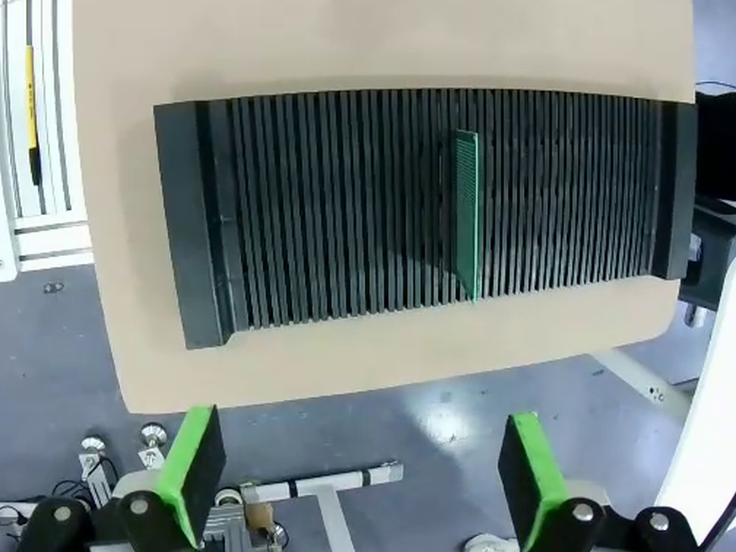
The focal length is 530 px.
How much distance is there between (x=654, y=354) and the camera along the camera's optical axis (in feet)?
5.759

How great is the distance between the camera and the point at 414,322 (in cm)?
46.1

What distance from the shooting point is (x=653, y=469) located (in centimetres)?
206.3

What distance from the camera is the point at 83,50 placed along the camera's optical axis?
32.8 cm

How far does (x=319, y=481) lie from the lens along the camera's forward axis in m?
1.530

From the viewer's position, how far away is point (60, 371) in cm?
127.6

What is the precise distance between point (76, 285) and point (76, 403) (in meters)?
0.360

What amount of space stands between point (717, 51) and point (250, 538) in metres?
2.351

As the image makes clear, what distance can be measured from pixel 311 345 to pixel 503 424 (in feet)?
4.747

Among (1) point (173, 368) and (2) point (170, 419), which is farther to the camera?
(2) point (170, 419)

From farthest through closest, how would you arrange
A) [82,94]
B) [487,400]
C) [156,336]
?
[487,400], [156,336], [82,94]

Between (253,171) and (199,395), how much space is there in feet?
0.660

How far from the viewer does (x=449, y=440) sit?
1673mm

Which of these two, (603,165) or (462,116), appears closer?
(462,116)

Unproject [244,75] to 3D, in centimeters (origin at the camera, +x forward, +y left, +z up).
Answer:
(36.7, 9.2, 15.1)

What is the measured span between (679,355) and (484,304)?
176.9 cm

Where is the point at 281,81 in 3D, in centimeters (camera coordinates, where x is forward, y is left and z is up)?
(37.5, 6.5, 14.8)

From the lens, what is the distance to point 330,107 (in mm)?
368

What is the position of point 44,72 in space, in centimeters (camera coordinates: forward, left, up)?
(43.2, 32.8, 20.8)

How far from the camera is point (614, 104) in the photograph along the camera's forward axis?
42.6 cm

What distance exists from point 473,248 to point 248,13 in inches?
9.63

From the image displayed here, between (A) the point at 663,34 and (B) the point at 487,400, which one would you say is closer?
(A) the point at 663,34

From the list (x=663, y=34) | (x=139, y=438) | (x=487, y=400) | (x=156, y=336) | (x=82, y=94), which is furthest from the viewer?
(x=487, y=400)
